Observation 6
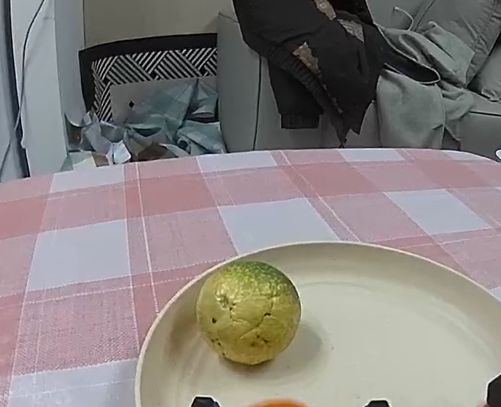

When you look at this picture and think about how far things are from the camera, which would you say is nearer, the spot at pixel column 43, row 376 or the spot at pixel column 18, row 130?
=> spot at pixel column 43, row 376
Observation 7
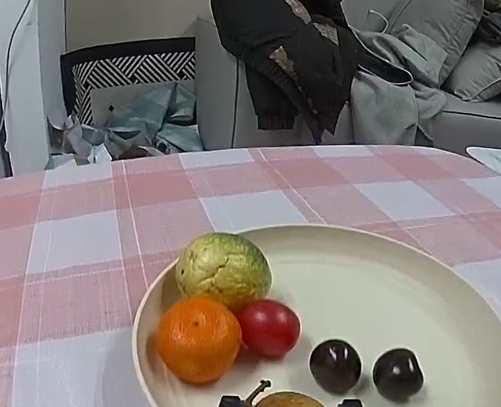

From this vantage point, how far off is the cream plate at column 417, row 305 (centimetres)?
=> 30.2
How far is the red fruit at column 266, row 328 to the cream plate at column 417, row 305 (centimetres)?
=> 12.5
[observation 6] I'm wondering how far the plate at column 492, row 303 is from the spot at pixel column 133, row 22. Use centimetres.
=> 191.8
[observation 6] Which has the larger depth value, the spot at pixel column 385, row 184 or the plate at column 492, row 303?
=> spot at pixel column 385, row 184
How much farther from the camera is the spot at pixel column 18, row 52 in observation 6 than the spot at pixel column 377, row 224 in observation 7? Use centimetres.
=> 86.2
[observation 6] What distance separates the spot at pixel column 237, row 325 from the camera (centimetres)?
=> 21.6
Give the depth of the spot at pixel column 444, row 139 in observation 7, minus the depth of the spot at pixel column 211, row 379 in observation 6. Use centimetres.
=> 129.0
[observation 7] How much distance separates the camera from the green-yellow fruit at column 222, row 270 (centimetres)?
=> 26.0
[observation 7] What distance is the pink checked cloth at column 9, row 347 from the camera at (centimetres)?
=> 25.8
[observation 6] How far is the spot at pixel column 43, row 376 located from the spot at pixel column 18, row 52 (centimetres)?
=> 139.2
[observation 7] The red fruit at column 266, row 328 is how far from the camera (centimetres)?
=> 24.7
